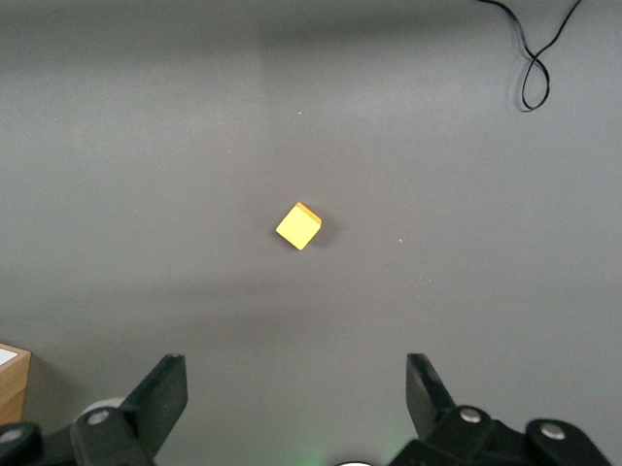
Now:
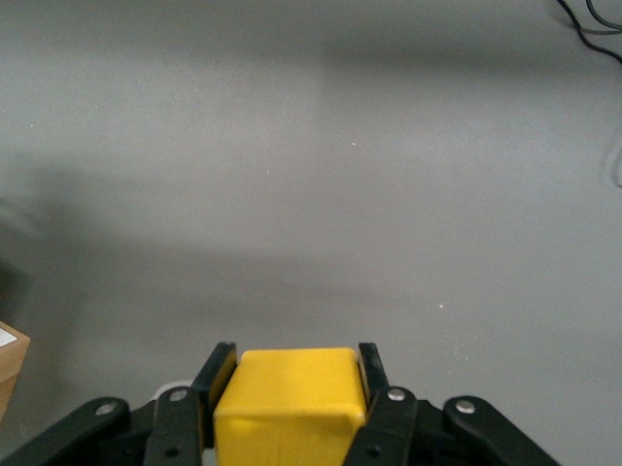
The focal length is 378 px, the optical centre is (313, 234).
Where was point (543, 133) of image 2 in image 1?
[455, 77]
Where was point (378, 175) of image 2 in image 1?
[326, 136]
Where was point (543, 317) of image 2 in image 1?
[485, 232]
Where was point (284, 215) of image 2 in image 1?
[250, 187]
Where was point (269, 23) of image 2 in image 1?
[205, 18]
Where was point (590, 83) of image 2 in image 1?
[483, 30]
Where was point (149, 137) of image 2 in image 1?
[112, 139]
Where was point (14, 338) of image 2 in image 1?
[14, 354]
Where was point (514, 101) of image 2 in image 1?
[427, 53]
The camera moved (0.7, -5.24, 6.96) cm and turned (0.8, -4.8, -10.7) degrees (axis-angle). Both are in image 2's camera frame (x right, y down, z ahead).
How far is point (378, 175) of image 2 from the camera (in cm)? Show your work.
In image 1: (326, 136)
Lens distortion: small
With the camera's turn undone = (326, 136) rotated by (-0.8, 4.8, 10.7) degrees = (375, 148)
Disparity in y = 148 - 175 = -27 px
Pixels from centre = 148 - 234 = -86 px
Depth = (focal length · move down - pixels from centre · move ahead) / disparity = (378 · (-5.24) - (-86) · 6.96) / (-27) = (-1980.72 - (-598.56)) / (-27) = -1382.16 / (-27) = 51.2 cm
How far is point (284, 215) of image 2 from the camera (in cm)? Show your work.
In image 1: (250, 187)
Lens distortion: small
With the camera's turn undone = (250, 187) rotated by (-0.8, 4.8, 10.7) degrees = (291, 185)
Disparity in y = 185 - 215 = -30 px
Pixels from centre = 185 - 234 = -49 px
Depth = (focal length · move down - pixels from centre · move ahead) / disparity = (378 · (-5.24) - (-49) · 6.96) / (-30) = (-1980.72 - (-341.04)) / (-30) = -1639.68 / (-30) = 54.7 cm
